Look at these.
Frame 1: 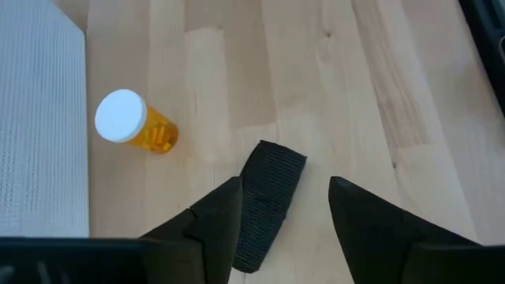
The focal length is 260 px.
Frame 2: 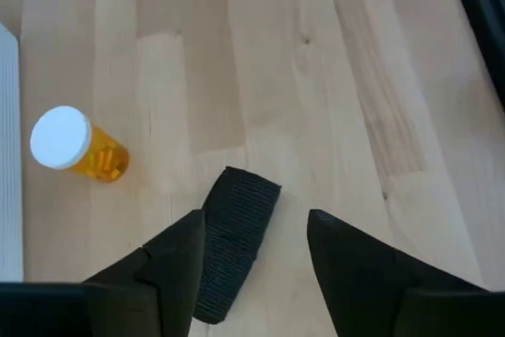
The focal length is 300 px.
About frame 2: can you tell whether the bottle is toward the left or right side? left
